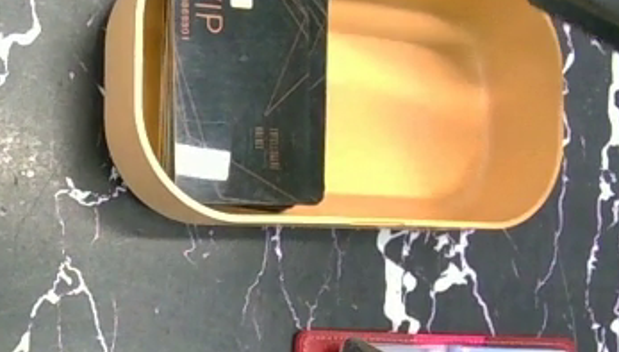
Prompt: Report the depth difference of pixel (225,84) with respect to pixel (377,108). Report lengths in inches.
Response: around -2.8 in

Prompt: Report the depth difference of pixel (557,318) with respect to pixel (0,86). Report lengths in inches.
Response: around 5.6 in

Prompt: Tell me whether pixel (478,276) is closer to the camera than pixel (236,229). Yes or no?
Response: no

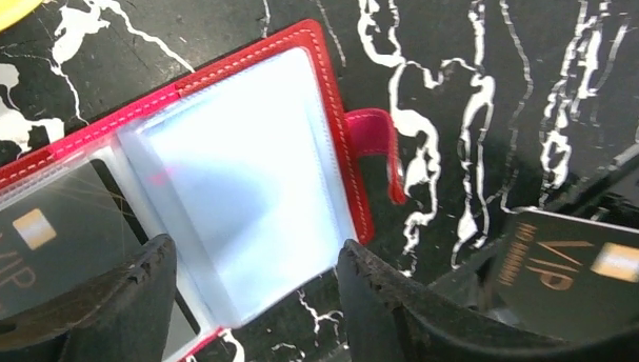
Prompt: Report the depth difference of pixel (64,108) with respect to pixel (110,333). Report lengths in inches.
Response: around 2.0 in

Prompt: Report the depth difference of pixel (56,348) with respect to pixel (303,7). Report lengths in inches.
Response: around -4.2 in

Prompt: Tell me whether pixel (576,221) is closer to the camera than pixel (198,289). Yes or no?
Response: yes

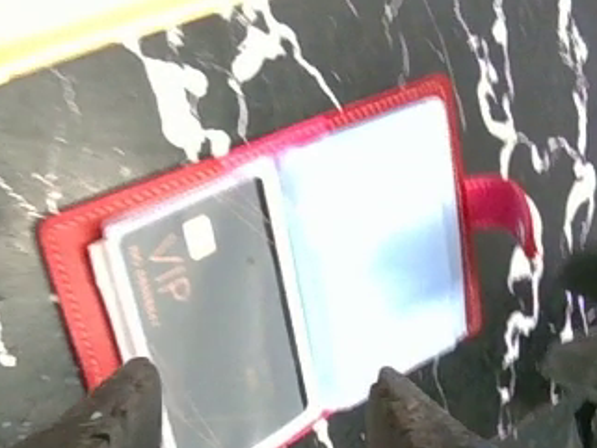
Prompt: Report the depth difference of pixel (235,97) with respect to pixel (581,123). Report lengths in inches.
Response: around -4.3 in

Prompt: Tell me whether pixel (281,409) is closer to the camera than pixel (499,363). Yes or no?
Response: yes

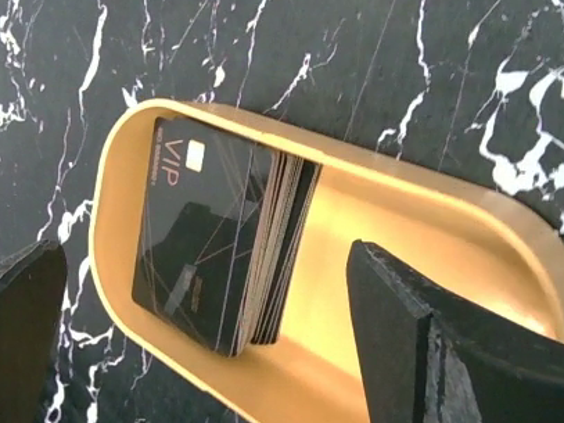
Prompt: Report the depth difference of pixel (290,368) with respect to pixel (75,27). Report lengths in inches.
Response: around -3.0 in

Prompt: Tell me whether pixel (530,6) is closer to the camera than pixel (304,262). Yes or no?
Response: yes

